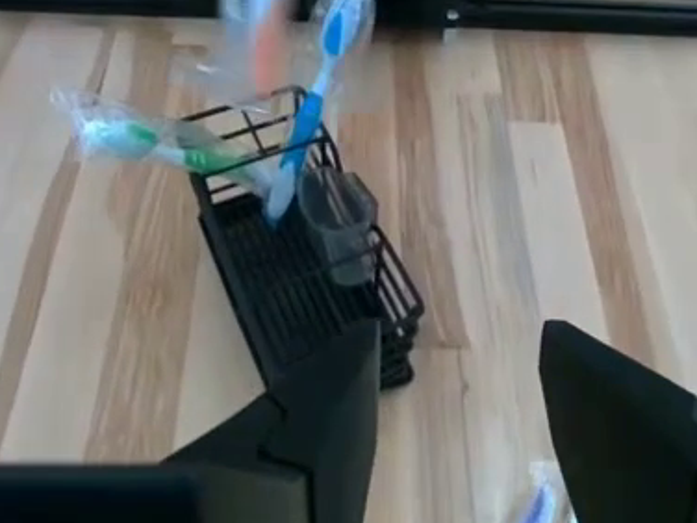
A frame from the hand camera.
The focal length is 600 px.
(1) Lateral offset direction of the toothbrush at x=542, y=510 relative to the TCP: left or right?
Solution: Right
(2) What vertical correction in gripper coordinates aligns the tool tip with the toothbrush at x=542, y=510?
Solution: Down 0.198 meters
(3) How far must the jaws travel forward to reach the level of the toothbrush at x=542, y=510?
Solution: 0.159 meters
